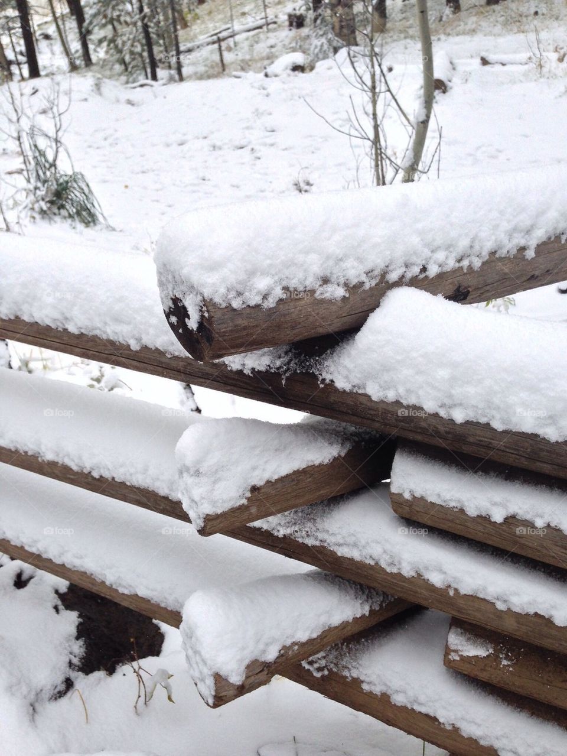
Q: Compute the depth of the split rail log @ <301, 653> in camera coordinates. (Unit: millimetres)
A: The split rail log @ <301, 653> sits about 1367 millimetres away.
